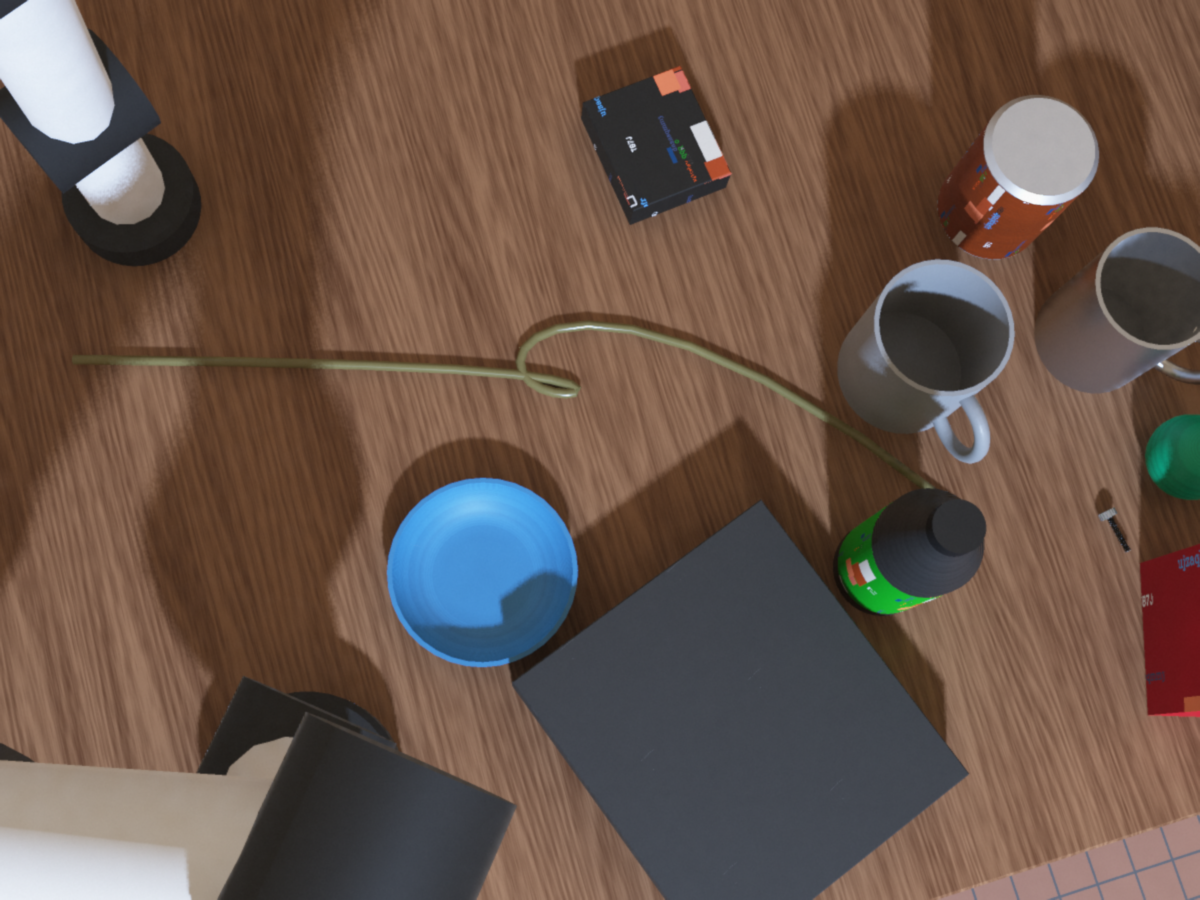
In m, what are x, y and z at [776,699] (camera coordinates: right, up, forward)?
(0.108, -0.153, 0.905)

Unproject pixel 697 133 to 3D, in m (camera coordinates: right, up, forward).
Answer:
(0.066, 0.215, 1.001)

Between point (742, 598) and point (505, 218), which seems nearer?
point (742, 598)

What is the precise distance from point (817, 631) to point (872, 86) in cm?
39.7

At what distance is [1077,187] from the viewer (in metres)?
0.92

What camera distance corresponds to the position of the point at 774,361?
1.00 m

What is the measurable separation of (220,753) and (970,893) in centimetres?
112.9

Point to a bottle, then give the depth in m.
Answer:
(910,552), 0.832 m

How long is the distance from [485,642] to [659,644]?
114 mm

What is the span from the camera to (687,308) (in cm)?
100.3

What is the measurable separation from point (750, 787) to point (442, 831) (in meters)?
0.38

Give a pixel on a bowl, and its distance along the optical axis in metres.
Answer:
(482, 572), 0.952 metres

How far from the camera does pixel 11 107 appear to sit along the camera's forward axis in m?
0.81

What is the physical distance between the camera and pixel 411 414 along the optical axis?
97.5 cm

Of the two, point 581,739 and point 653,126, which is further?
point 653,126

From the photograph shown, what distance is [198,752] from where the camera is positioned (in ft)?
3.02

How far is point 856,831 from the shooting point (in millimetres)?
892

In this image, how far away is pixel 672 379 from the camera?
99.2 centimetres

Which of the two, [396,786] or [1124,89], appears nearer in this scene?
[396,786]
